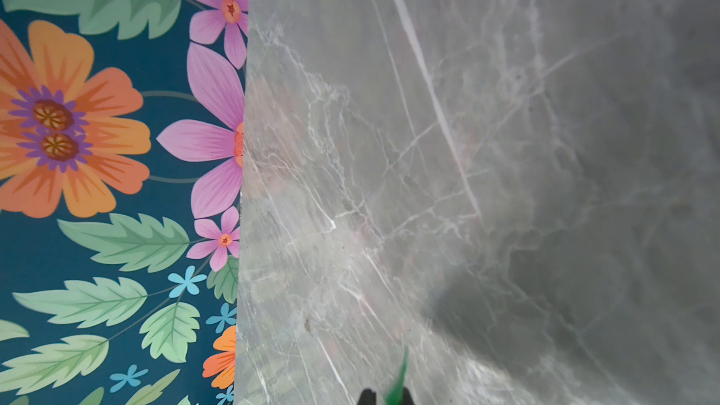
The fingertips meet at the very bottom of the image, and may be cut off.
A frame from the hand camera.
Input: how much do we shift the wrist sideways to center the fingers on the straw at (400, 372)
Tell me briefly.
Output: For the straw at (400, 372): 0.005 meters right.
Input: Checking: how far is the straw at (400, 372) from my camera right now? Answer in a sentence.
Output: The camera is 0.124 meters from the straw at (400, 372).
